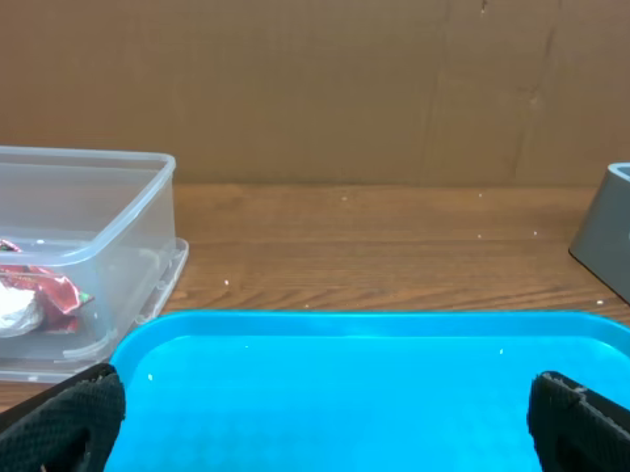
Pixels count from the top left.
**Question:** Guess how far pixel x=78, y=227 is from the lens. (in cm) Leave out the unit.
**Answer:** 44.1

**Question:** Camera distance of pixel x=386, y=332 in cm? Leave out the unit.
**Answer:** 34.9

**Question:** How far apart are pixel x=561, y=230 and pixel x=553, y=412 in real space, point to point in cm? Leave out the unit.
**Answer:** 50.8

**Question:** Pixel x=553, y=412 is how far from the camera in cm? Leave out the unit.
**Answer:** 8.5

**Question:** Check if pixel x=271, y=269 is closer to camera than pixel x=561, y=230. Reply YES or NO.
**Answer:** YES.

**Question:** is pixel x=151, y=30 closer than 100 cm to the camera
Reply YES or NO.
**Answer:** YES.

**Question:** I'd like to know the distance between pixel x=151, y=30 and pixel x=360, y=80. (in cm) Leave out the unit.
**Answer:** 26.2

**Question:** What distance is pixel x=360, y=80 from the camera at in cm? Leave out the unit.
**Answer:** 55.2

